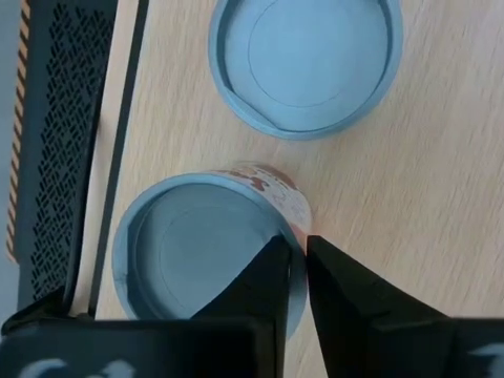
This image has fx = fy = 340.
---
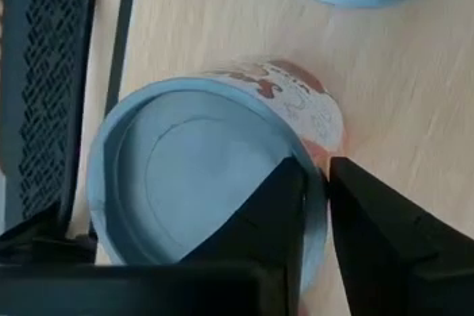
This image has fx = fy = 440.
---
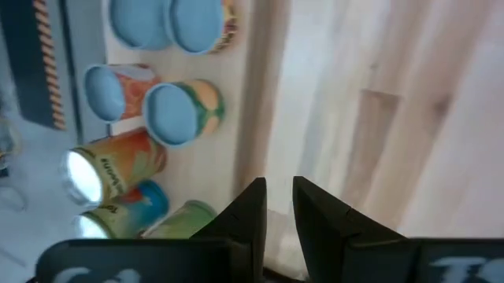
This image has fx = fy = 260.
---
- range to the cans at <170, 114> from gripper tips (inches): 7.2
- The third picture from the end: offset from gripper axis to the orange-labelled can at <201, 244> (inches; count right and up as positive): (-1.2, 0.0)
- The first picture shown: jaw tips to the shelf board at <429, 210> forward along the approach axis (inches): 1.5
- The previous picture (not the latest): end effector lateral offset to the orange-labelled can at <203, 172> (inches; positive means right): -1.1
